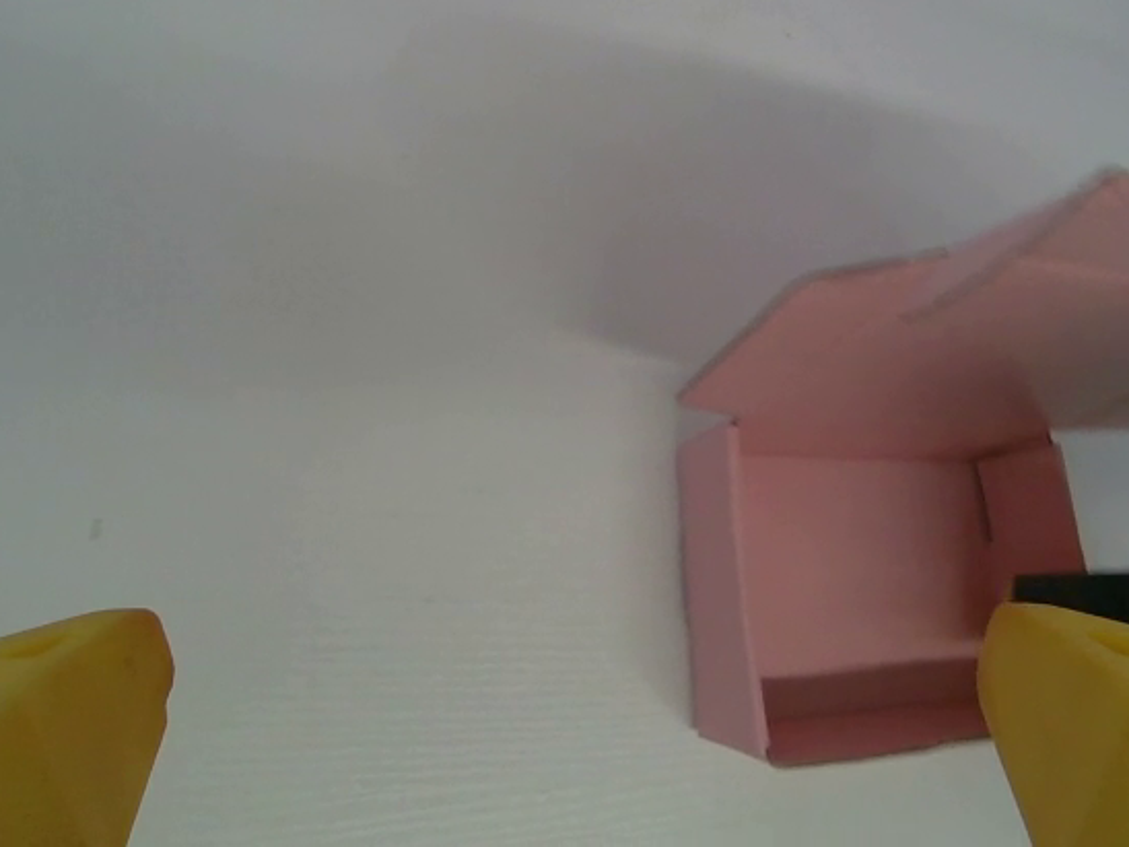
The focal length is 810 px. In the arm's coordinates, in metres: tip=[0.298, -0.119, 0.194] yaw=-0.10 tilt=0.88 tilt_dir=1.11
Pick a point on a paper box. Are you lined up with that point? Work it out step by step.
Paper box: pixel (876, 487)
Going straight down, the gripper lands at: (336, 650)
Error right in the image ≈ 0.210 m
Error up in the image ≈ 0.062 m
Image right, in the arm's axes = (cos(yaw), sin(yaw)) = (cos(-0.10), sin(-0.10)) = (0.995, -0.100)
Image up, in the arm's axes = (-sin(yaw), cos(yaw)) = (0.100, 0.995)
Move = error right * image right + error up * image up = 0.210 * (0.995, -0.100) + 0.062 * (0.100, 0.995) = (0.215, 0.041) m
New position = tip + move = (0.298, -0.119) + (0.215, 0.041) = (0.513, -0.078) m
Distance to move = sqrt(0.215^2 + 0.041^2) = 0.219 m
Lined up (within 0.02 m)? 0.219 >= 0.02, so no
